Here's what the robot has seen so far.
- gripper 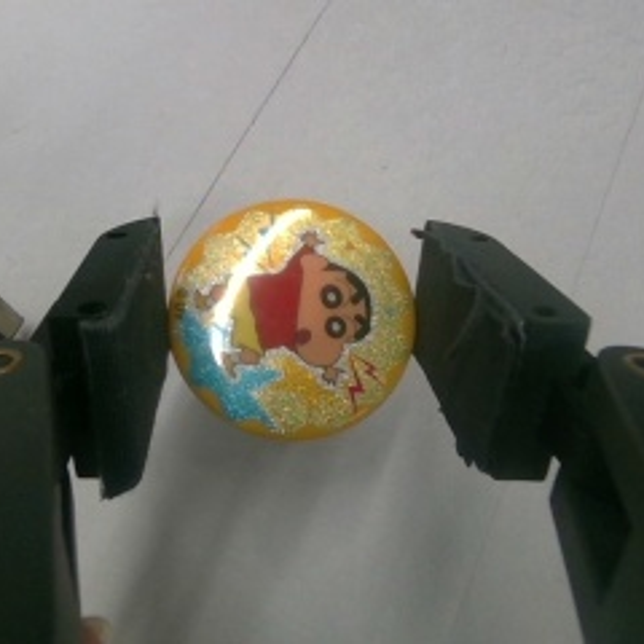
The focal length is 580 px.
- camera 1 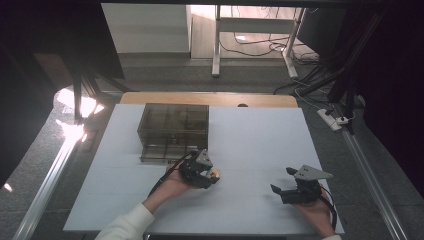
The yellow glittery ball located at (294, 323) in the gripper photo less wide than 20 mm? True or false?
false
